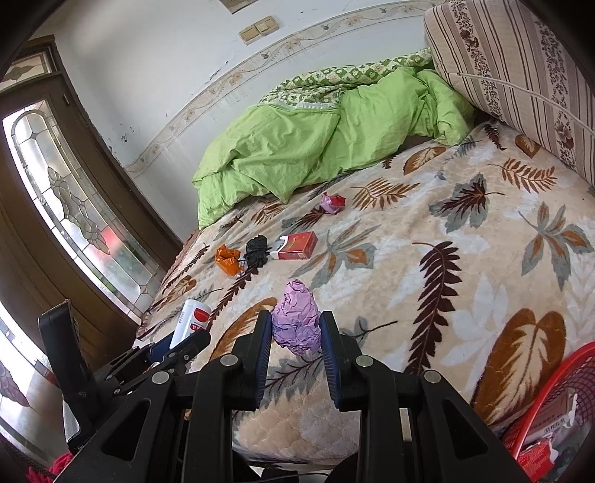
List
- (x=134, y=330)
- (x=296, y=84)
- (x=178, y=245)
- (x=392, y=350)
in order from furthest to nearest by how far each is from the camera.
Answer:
(x=178, y=245)
(x=134, y=330)
(x=296, y=84)
(x=392, y=350)

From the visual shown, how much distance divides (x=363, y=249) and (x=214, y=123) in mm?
977

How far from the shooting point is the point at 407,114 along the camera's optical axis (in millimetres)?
515

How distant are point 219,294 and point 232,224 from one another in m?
0.352

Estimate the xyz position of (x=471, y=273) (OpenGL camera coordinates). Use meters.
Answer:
(0.219, -0.020, -0.218)

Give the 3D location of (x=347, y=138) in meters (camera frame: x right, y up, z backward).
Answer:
(0.168, 0.364, -0.622)

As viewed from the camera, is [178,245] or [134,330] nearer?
[134,330]

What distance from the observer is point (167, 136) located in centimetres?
96.6

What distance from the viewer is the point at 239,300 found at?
436 mm

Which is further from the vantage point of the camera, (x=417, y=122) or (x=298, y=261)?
(x=417, y=122)

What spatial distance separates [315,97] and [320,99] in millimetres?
20

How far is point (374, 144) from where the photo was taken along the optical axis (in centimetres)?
58.5

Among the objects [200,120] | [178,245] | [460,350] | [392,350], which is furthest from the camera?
[178,245]

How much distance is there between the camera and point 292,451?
0.197 metres

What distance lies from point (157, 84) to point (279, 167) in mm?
919

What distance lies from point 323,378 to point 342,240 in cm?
25.6

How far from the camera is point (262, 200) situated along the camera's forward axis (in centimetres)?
78.8

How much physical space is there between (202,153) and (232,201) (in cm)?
50.3

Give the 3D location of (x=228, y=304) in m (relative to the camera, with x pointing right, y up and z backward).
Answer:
(-0.132, -0.096, -0.446)

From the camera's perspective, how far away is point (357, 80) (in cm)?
62.8

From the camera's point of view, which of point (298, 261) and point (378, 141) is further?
point (378, 141)

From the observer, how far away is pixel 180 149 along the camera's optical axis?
1.012 metres

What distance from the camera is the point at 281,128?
65.3 cm
